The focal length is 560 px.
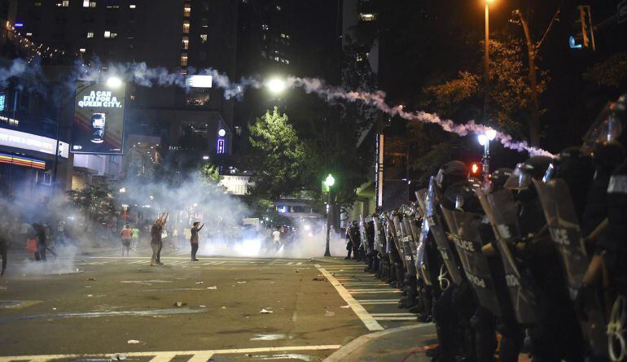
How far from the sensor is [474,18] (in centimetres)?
2211

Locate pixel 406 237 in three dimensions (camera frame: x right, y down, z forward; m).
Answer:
(1.58, 0.95, 9.52)

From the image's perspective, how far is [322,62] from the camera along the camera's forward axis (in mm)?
40094

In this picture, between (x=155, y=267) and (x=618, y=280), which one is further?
(x=155, y=267)

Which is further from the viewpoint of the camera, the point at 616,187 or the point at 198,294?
the point at 198,294

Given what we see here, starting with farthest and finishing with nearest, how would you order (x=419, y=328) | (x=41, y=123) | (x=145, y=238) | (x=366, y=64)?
(x=145, y=238), (x=366, y=64), (x=41, y=123), (x=419, y=328)

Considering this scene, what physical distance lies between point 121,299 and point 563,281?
9249mm

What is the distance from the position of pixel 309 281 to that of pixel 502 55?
37.6ft

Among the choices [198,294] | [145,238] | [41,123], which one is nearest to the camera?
[198,294]

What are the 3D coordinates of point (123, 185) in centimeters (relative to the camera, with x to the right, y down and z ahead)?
(-1717, 37, 5059)

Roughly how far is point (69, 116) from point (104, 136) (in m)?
14.8

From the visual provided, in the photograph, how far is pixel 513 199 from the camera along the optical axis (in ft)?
14.3

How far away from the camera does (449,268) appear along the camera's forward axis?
536 centimetres

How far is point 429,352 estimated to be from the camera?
5.99 meters

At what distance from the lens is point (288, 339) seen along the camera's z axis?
7477 mm

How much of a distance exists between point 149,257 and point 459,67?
55.3 feet

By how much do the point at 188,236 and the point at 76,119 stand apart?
67.7ft

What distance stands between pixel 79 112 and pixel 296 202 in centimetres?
5478

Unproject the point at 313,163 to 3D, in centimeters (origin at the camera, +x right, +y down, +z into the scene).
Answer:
(-3, -118, 3853)

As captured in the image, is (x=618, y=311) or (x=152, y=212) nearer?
(x=618, y=311)

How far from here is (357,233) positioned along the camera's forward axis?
24484 millimetres

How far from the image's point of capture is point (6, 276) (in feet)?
51.2

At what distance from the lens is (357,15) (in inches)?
2432
